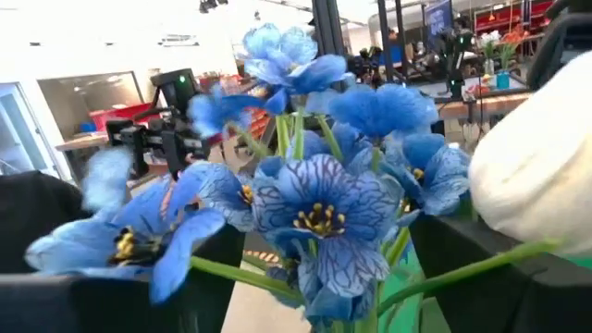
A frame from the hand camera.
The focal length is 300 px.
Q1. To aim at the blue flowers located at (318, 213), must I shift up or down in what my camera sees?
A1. up

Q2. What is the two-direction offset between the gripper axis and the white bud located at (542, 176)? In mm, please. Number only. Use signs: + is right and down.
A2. (49, -29)

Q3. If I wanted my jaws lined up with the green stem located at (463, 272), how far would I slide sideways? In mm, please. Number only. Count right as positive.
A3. 33

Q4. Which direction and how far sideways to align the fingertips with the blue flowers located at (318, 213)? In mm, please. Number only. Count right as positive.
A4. -3

